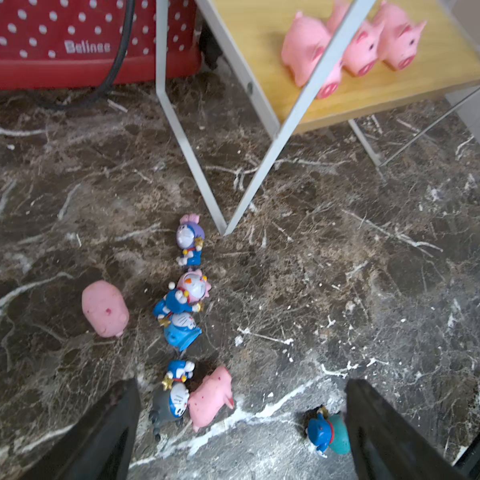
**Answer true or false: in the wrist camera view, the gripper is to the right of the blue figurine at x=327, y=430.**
false

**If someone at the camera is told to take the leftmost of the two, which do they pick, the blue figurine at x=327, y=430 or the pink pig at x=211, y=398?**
the pink pig

